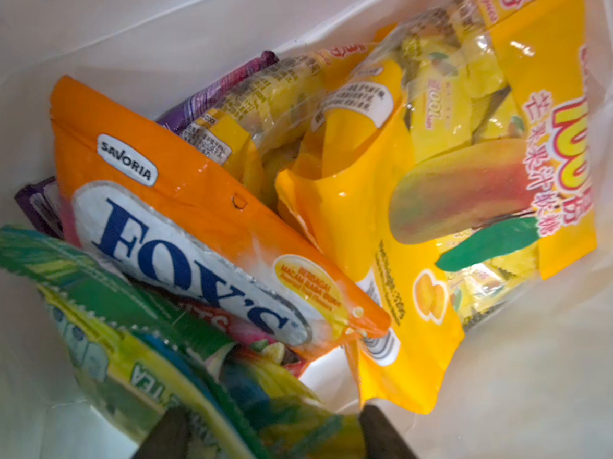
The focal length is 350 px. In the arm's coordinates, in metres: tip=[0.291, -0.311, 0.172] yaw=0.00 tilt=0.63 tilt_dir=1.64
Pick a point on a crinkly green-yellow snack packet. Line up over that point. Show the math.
Crinkly green-yellow snack packet: pixel (168, 379)
Going straight down, the gripper lands at: (266, 429)
Error right in the picture ≈ -0.026 m
Error up in the picture ≈ 0.013 m
Picture right, in the arm's axes = (cos(yaw), sin(yaw)) = (cos(0.00), sin(0.00)) = (1.000, 0.000)
Picture up, in the arm's axes = (-sin(yaw), cos(yaw)) = (0.000, 1.000)
Move = error right × picture right + error up × picture up = -0.026 × (1.000, 0.000) + 0.013 × (0.000, 1.000) = (-0.026, 0.013) m
New position = tip + move = (0.291, -0.311) + (-0.026, 0.013) = (0.265, -0.298) m
Distance to move = √((-0.026)² + 0.013²) = 0.029 m
Already lined up (within 0.02 m)? 0.029 ≥ 0.02, so no
